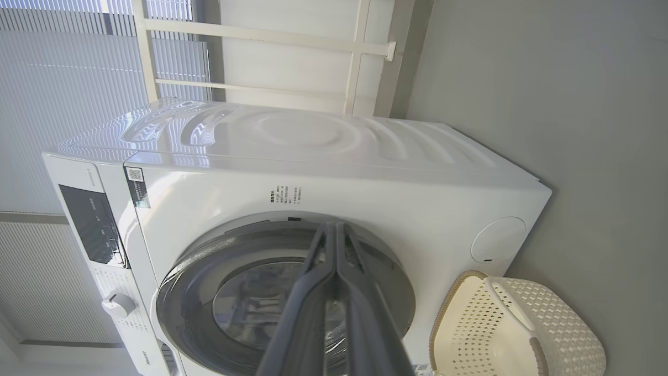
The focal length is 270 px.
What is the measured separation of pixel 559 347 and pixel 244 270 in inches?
17.39

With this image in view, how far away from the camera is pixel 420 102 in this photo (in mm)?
1022

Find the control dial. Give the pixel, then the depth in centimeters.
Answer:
[117,304], 46.3 centimeters

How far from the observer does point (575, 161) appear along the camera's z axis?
17.07 inches

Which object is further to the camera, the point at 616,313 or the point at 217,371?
the point at 217,371

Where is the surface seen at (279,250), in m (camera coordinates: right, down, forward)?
(-0.080, 0.093, 0.400)

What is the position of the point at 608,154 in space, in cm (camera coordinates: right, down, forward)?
(39.7, -4.8, 38.4)

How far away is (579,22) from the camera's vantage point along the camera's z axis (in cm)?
42.3

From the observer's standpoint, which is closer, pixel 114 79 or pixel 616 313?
pixel 616 313

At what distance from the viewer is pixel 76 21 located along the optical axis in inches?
39.71

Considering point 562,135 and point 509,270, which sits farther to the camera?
point 509,270

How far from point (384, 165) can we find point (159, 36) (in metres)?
1.08

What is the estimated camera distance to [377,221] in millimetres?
449

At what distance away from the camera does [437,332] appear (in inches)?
23.31

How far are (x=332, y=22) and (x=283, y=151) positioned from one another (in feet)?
2.82

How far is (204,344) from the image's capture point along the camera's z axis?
1.589 feet

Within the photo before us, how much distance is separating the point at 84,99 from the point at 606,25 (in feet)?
5.59

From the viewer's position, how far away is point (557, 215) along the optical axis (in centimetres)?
46.2
